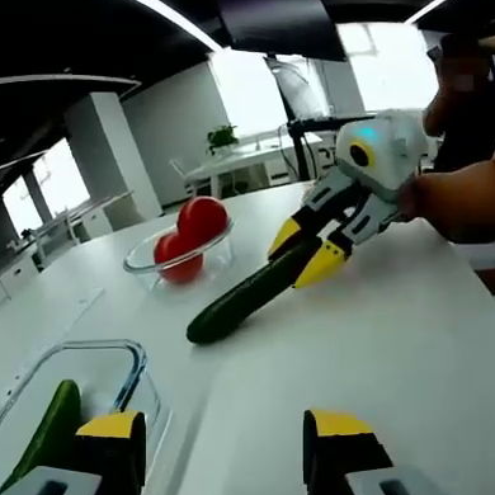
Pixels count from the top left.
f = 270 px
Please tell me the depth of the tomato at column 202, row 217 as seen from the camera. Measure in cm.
about 33.1 centimeters
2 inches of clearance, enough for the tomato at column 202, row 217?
no
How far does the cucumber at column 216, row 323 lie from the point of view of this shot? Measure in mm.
about 252 millimeters
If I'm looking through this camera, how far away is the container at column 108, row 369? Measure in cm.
about 27.0 centimeters
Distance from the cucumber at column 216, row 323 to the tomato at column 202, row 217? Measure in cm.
about 14.4 centimeters
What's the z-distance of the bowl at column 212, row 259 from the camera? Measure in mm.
about 418 millimeters
